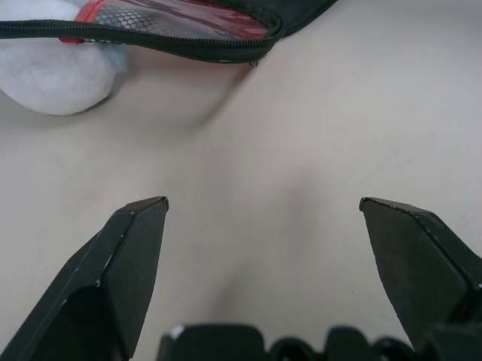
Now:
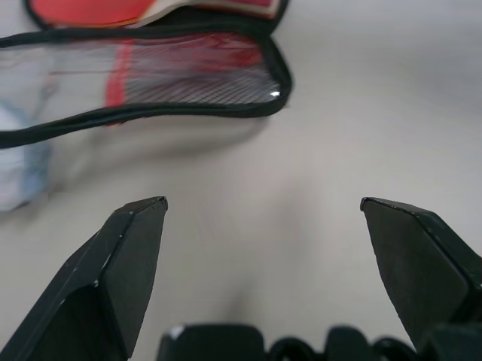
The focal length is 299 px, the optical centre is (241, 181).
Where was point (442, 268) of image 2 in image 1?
on the gripper
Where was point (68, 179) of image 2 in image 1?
[132, 84]
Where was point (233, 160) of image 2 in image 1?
[283, 76]
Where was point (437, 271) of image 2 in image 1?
on the gripper
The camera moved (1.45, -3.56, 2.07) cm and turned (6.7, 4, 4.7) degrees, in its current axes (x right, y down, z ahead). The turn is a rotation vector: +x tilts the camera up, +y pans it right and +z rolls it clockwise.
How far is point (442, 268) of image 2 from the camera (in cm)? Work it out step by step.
Match in image 1: it moves with the camera, so can't triangulate
Depth ≈ 6.5 cm
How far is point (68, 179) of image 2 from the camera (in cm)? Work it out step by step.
Match in image 1: (132, 84)
Lens distortion: small
Corrected for the turn = (132, 84) rotated by (-6.7, -4, -4.7) degrees = (105, 129)
Disparity in y = 129 − 179 = -50 px
Pixels from centre = 129 − 181 = -52 px
Depth = (focal length × move down − pixels from centre × move ahead) ÷ disparity = (299 × (-3.56) − (-52) × 2.07) ÷ (-50) = (-1064.44 − (-107.64)) ÷ (-50) = -956.8 ÷ (-50) = 19.1 cm
